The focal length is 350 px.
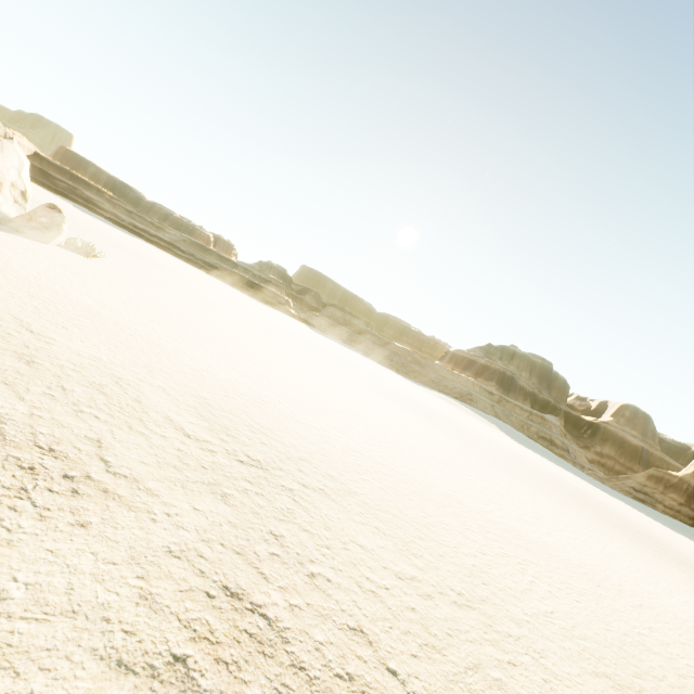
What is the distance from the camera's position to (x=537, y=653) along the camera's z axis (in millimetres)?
4605

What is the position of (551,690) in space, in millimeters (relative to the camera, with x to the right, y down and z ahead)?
(2386, 4006, 4051)

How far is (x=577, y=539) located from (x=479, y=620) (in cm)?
1049

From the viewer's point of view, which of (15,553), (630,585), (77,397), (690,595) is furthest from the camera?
(690,595)

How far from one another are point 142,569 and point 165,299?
17.0 metres

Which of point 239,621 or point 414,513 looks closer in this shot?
point 239,621

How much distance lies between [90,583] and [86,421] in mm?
2546

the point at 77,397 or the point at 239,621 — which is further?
the point at 77,397

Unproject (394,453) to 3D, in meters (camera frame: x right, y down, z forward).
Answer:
(1.49, 3.37, 10.95)

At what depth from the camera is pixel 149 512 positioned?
357 centimetres

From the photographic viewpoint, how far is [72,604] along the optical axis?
2418mm

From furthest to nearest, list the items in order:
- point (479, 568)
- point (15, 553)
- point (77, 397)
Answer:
point (479, 568), point (77, 397), point (15, 553)

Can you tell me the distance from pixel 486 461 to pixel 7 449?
2070cm

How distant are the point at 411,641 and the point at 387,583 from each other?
764 mm

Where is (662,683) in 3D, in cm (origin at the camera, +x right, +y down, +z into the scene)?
(499, 533, 550)

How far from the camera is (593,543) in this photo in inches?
512

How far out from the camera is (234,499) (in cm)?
452

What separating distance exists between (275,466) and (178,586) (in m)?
3.05

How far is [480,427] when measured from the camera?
51.7m

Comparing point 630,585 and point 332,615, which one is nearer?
point 332,615

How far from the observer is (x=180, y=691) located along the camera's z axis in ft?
7.39

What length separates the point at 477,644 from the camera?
417 cm

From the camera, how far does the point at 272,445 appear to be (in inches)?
268
